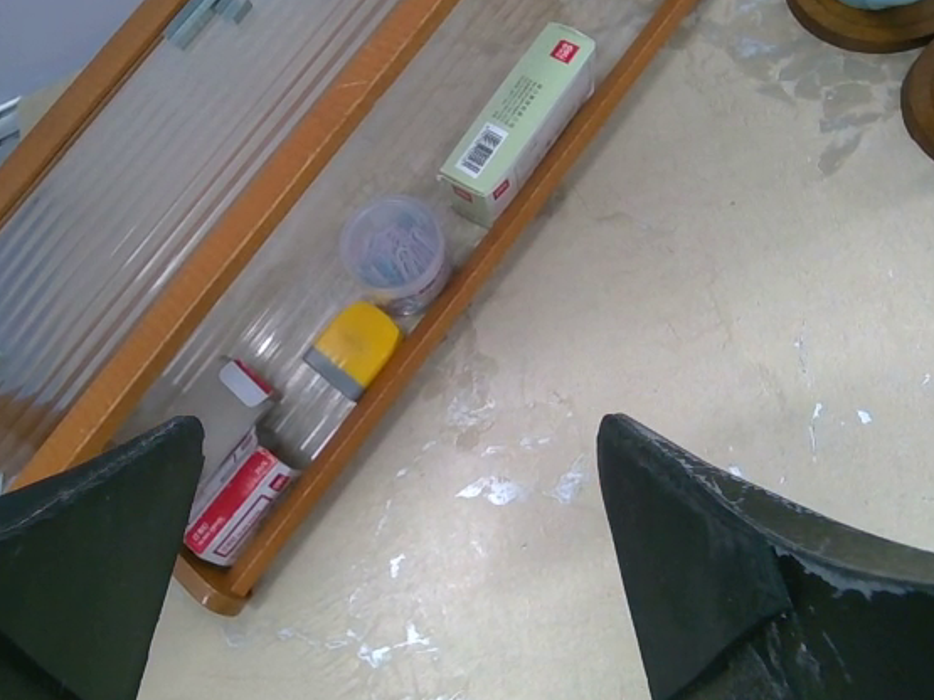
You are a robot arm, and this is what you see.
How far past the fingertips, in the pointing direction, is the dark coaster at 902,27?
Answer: Approximately 301 mm.
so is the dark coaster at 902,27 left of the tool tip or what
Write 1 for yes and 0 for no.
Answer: 0
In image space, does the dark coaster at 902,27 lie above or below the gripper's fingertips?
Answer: Above.
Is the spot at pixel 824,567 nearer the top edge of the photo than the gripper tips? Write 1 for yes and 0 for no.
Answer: 0.
